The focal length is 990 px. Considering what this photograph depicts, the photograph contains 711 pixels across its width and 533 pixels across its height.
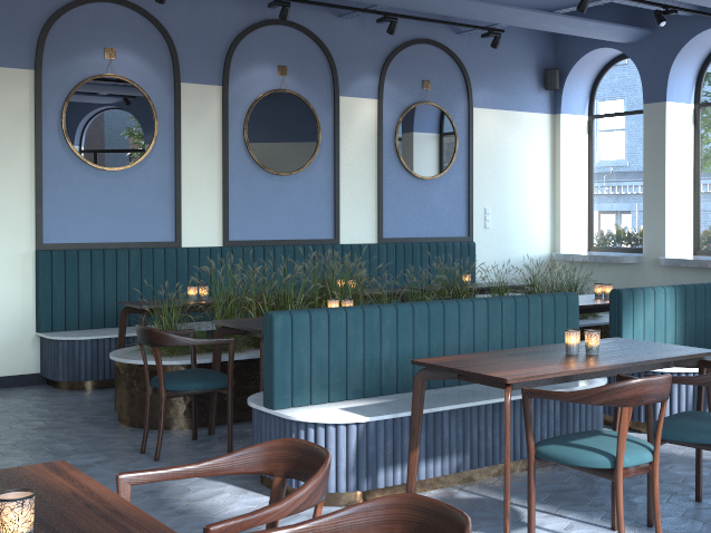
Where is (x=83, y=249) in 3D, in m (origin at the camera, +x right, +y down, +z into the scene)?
(-2.37, -0.15, 8.85)

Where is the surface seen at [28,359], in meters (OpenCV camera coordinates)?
(-2.76, 0.79, 8.68)

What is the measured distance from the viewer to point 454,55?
10973mm

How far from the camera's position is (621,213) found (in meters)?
11.7

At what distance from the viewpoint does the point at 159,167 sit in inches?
363

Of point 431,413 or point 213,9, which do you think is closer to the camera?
point 431,413

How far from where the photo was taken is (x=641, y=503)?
16.1ft

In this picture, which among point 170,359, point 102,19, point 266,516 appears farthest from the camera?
point 102,19

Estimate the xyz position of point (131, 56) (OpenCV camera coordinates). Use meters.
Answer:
(-2.01, -1.89, 9.03)

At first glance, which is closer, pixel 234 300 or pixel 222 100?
pixel 234 300

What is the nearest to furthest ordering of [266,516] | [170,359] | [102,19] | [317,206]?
[266,516]
[170,359]
[102,19]
[317,206]

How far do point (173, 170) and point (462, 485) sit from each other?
502 centimetres

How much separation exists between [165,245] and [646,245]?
203 inches

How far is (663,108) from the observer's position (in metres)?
10.5

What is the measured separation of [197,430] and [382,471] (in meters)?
1.90

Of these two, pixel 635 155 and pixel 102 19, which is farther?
pixel 635 155

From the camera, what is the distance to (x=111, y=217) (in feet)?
29.5

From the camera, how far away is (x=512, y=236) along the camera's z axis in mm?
11581

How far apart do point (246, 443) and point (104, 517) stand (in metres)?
4.10

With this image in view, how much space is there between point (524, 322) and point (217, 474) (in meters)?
3.39

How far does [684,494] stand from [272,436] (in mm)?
2149

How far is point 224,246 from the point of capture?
9.54 m

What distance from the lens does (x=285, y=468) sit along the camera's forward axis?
2.94 meters
